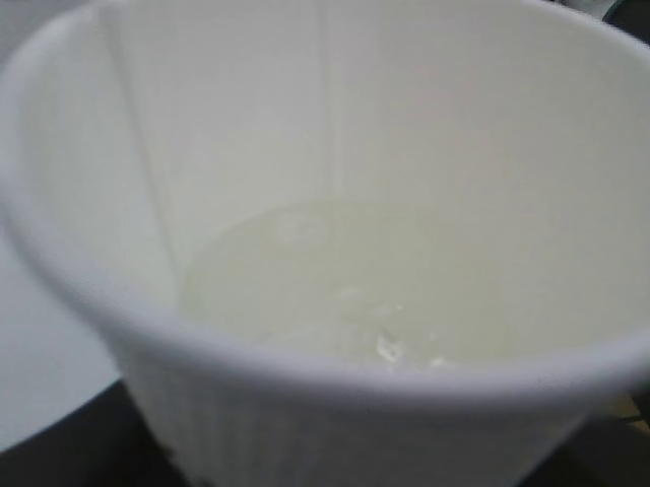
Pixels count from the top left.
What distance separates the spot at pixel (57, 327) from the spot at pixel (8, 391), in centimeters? Around 4.5cm.
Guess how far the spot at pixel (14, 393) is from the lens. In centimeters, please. Around 26.4cm.
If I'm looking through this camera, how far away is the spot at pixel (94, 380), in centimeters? Around 27.2cm.
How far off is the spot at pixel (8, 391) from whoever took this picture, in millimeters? Around 265mm.
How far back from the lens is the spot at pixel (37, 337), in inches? Around 11.5in.
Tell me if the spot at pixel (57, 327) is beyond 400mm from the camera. No.
